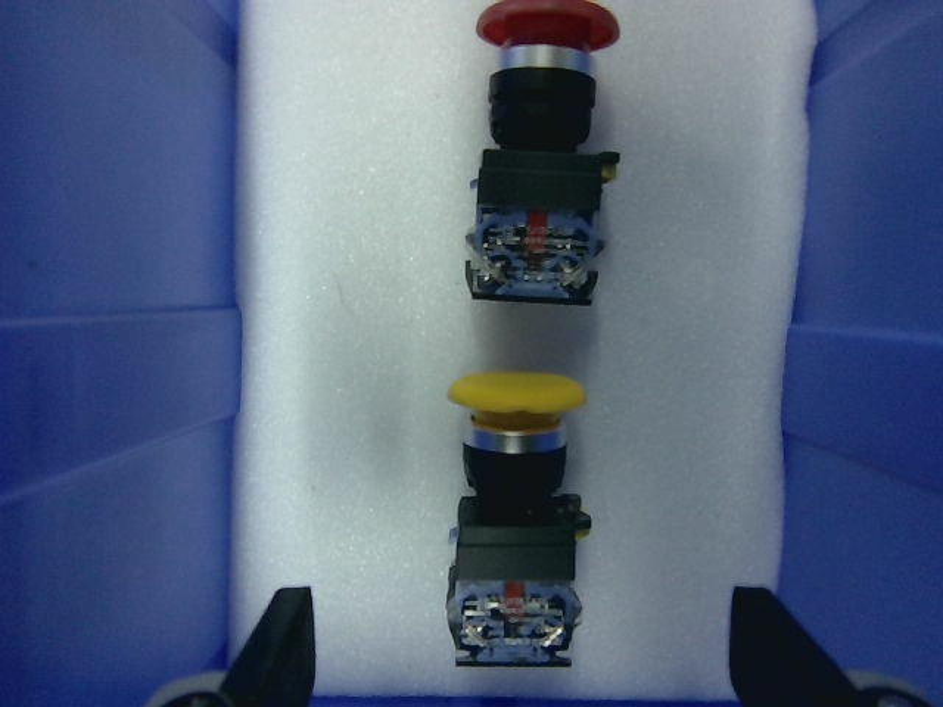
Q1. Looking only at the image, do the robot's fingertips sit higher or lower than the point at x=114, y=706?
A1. The robot's fingertips are higher in the image.

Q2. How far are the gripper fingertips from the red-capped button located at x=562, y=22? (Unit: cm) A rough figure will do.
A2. Something like 14 cm.

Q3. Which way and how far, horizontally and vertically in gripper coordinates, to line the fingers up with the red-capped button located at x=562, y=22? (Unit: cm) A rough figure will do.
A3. Move 1 cm to the right and 14 cm up.

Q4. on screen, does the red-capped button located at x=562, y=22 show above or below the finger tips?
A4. In the camera image, the red-capped button located at x=562, y=22 is above the finger tips.

